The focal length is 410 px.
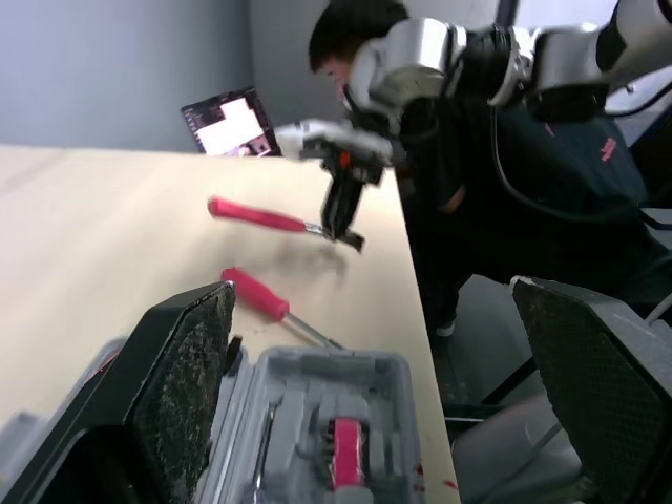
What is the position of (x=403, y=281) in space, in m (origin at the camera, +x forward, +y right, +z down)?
(0.443, 0.070, 0.031)

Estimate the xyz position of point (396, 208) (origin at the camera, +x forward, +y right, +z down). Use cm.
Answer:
(58.1, 8.1, -6.2)

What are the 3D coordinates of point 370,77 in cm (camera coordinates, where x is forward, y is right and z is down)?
(37.2, 2.9, -15.9)

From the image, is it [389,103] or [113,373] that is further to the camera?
[389,103]

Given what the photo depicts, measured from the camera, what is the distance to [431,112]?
1.262ft

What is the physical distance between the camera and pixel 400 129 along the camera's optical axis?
0.39m

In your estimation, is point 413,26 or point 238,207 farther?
point 238,207

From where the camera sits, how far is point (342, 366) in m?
0.33

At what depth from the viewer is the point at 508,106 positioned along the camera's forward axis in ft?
1.24

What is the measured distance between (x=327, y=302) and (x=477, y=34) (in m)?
0.28

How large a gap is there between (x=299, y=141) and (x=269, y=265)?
15.7 centimetres

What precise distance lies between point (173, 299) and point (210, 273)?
0.38 metres

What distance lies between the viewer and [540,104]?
349mm

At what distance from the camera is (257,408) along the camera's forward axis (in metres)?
0.29

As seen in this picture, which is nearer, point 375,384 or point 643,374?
point 643,374

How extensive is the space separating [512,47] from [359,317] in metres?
0.27

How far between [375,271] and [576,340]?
0.38 metres

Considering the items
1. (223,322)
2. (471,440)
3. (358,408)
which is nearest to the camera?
(223,322)

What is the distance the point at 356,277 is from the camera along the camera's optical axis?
0.45m

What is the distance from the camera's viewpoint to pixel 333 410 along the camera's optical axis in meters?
0.29

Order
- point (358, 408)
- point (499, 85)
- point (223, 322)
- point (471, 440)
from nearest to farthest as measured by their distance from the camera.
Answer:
point (223, 322), point (358, 408), point (499, 85), point (471, 440)

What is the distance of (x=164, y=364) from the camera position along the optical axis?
6.3cm

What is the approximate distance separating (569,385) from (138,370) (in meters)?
0.08
